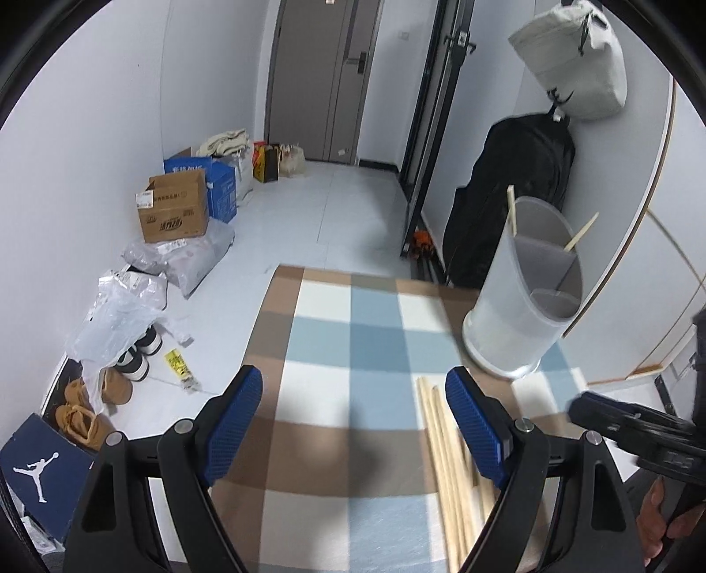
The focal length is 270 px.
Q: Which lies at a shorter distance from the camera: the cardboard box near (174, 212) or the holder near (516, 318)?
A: Checking the cardboard box near (174, 212) against the holder near (516, 318), the one with less depth is the holder.
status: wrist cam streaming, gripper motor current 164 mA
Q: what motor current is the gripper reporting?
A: The gripper motor current is 164 mA.
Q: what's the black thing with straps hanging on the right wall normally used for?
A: Carrying belongings
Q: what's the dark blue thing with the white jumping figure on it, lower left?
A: It's a Jordan shoe box.
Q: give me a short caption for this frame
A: Gripper over a checked tablecloth
